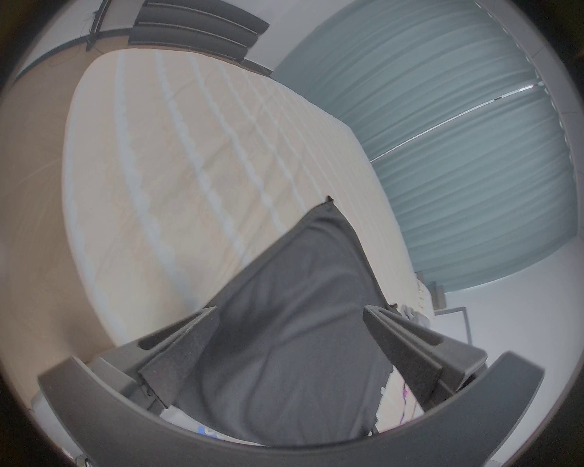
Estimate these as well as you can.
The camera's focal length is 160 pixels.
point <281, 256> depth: 219 millimeters
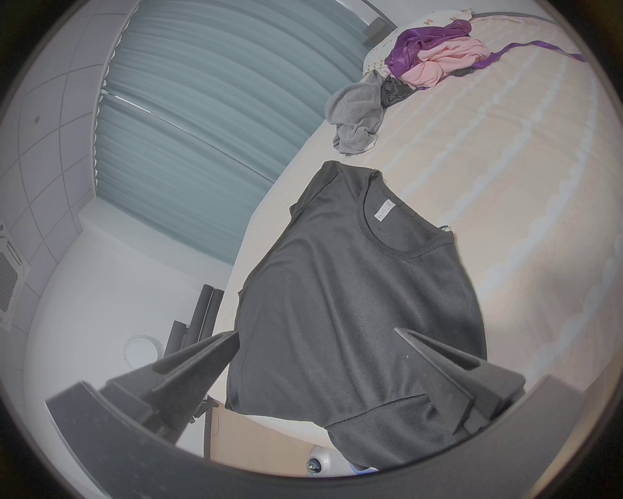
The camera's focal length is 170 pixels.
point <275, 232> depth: 602 millimeters
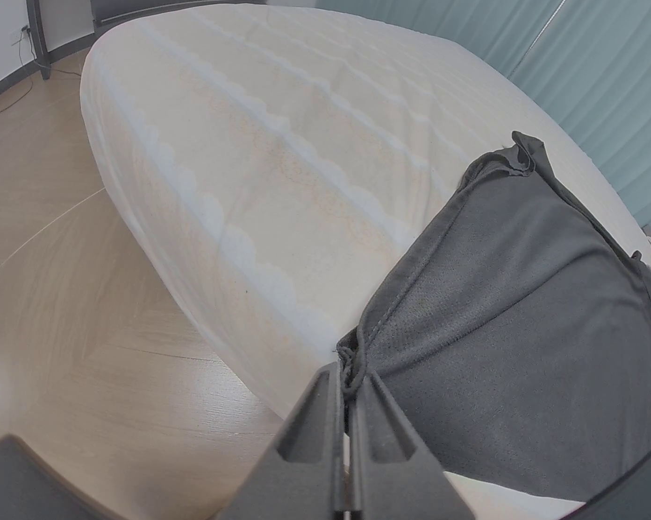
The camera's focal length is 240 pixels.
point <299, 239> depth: 129 millimeters
